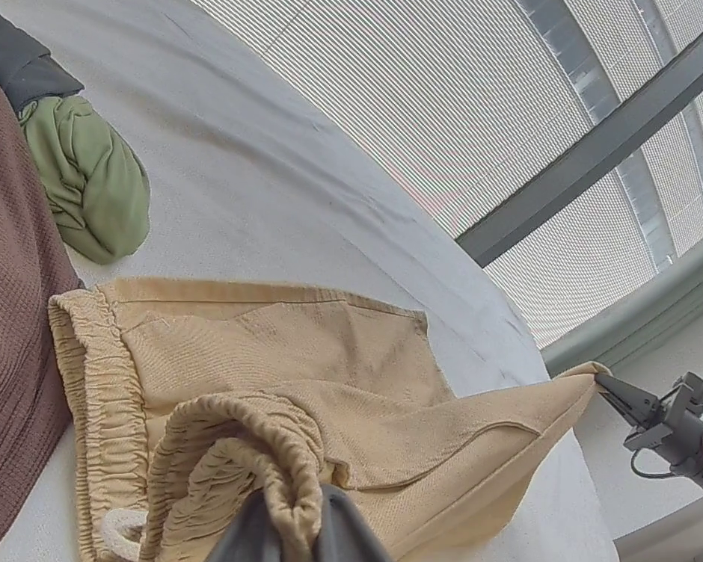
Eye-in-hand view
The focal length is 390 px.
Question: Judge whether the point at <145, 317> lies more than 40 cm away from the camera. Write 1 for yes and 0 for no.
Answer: 0

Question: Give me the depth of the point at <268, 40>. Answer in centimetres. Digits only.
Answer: 103.8

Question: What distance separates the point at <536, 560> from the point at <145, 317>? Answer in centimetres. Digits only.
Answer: 56.6

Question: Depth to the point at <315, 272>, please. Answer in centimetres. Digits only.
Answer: 42.9

